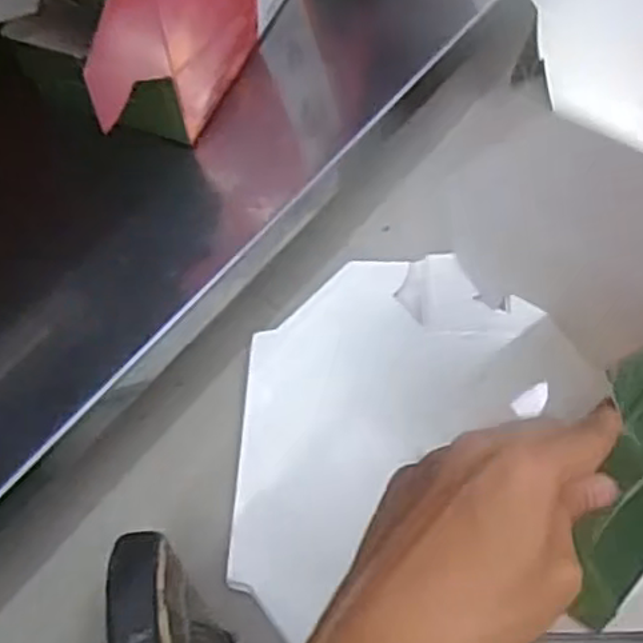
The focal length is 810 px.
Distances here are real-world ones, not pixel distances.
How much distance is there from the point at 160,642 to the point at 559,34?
48.3 centimetres

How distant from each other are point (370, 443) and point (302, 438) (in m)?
0.047

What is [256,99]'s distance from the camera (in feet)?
1.824

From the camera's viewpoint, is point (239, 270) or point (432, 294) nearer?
point (239, 270)

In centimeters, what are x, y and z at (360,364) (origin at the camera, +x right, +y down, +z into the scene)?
(2.9, 3.1, 57.9)

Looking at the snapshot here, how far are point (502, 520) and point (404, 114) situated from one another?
1.305ft

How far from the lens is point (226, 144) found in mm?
538

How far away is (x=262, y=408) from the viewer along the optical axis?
0.560 metres

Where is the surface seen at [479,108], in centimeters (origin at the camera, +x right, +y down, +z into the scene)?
(11.5, -15.3, 57.5)

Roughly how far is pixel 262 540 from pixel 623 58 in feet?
1.430

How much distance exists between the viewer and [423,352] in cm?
57.7

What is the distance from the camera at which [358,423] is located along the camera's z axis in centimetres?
56.7

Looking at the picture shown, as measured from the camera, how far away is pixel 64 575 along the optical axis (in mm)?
543

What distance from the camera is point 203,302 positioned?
476 millimetres

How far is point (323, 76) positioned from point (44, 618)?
44.4cm

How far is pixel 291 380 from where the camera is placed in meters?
0.571

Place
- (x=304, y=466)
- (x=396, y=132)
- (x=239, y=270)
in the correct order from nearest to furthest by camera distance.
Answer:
(x=239, y=270) < (x=304, y=466) < (x=396, y=132)

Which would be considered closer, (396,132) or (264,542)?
(264,542)

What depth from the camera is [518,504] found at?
10.98 inches

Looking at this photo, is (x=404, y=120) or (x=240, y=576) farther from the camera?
(x=404, y=120)

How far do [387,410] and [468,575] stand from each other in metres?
0.298

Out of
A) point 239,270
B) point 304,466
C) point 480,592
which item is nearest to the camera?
point 480,592

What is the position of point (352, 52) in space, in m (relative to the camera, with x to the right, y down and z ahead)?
(0.028, -0.232, 0.698)
